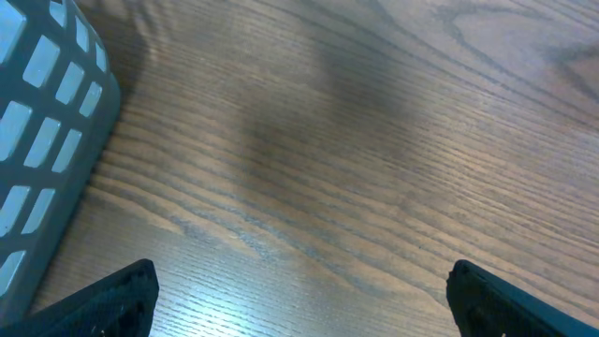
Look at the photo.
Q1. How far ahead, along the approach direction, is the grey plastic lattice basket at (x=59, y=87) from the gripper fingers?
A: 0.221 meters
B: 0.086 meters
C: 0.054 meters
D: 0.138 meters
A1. B

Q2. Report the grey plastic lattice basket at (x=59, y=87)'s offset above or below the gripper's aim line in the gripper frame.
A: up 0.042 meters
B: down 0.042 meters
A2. A

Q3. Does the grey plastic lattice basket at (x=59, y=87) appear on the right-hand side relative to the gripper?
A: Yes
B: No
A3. B

